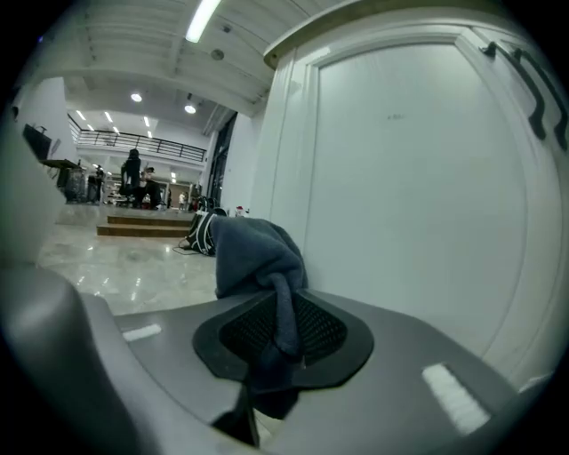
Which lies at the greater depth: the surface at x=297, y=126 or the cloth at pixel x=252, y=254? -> That's the surface at x=297, y=126.
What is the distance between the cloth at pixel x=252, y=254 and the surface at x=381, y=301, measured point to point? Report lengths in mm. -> It's about 104 mm.
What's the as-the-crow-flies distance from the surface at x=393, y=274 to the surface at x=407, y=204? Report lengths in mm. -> They're about 49 mm apart.
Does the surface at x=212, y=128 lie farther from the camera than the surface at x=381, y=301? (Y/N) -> Y
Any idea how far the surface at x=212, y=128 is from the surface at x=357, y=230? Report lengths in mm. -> It comes to 6662 mm.
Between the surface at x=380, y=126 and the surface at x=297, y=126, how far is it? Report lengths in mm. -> It comes to 90 mm.
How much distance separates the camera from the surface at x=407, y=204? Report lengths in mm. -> Around 72 mm.
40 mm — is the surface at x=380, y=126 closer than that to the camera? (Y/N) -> N
